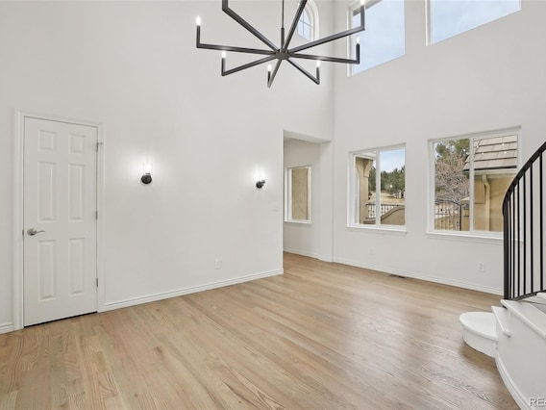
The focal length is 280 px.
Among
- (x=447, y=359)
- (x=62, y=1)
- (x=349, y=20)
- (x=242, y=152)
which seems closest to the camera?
(x=447, y=359)

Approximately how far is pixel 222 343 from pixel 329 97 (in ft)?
17.2

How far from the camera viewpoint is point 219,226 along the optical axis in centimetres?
447

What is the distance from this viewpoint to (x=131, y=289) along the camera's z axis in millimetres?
3717

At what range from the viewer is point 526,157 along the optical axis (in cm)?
377

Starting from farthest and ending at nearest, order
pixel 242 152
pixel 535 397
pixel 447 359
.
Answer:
pixel 242 152 > pixel 447 359 > pixel 535 397

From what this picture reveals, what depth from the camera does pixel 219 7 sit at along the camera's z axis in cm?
446

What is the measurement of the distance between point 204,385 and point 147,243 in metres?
2.23

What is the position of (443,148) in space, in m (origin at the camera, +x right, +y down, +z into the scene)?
(2.89, -0.95, 4.69)

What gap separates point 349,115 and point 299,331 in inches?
179

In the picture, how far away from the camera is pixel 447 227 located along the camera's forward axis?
4.67m

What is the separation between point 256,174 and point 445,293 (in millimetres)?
3445

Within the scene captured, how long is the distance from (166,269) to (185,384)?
2.09 metres

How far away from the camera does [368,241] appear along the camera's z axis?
5.60m

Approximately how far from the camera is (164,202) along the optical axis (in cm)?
394

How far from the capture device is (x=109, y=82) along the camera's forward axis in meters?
3.55

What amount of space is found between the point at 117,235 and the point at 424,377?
3.54m

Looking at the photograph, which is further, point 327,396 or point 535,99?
point 535,99

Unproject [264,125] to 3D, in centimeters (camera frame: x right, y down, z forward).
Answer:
(-14, -138, 497)

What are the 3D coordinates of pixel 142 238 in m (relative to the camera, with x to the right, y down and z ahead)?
(-1.70, 0.43, 3.79)

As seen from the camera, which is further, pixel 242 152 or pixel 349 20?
pixel 349 20

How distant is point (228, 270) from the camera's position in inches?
181

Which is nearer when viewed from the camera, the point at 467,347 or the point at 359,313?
the point at 467,347
